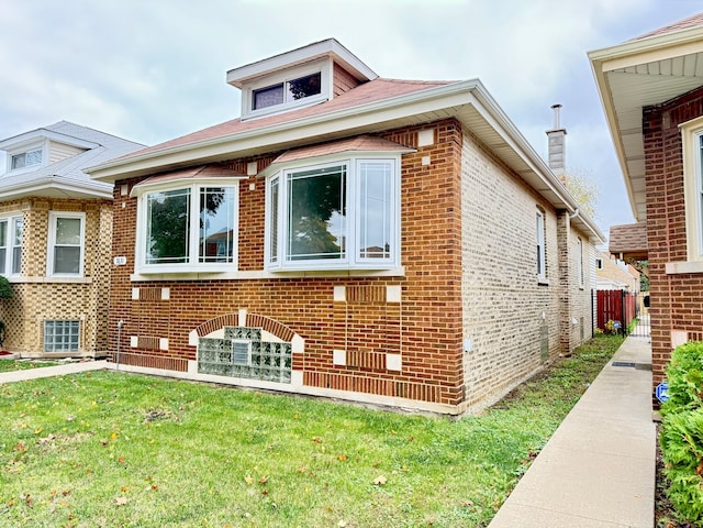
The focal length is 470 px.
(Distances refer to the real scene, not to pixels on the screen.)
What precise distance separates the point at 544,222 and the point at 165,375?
28.9 ft

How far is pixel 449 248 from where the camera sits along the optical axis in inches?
233

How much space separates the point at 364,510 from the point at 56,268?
1151 cm

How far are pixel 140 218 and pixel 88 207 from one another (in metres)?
4.13

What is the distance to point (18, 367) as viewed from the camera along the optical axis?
9.76 metres

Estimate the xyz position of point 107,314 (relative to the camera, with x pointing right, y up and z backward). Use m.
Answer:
(-6.30, -1.29, -12.02)

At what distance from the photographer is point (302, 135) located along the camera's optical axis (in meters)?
6.84

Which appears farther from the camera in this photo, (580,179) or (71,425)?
(580,179)

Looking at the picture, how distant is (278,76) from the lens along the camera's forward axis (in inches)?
378

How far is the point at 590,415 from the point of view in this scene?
19.2 feet

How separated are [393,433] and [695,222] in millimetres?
4078

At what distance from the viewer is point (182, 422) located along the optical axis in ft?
18.3

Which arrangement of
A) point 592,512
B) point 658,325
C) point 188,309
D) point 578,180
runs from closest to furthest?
point 592,512 → point 658,325 → point 188,309 → point 578,180

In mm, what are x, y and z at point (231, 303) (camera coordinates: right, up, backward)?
(-2013, -653, -7801)

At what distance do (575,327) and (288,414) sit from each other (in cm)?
1030

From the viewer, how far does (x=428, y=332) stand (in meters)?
5.98

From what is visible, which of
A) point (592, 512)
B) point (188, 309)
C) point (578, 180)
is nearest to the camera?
point (592, 512)

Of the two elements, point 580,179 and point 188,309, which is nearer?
point 188,309

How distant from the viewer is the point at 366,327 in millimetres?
6426

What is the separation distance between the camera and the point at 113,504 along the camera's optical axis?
348 centimetres

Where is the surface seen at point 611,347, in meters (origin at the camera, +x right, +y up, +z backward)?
(7.57, -2.42, -13.57)

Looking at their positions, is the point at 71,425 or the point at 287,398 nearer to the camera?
the point at 71,425

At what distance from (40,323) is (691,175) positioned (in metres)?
13.3
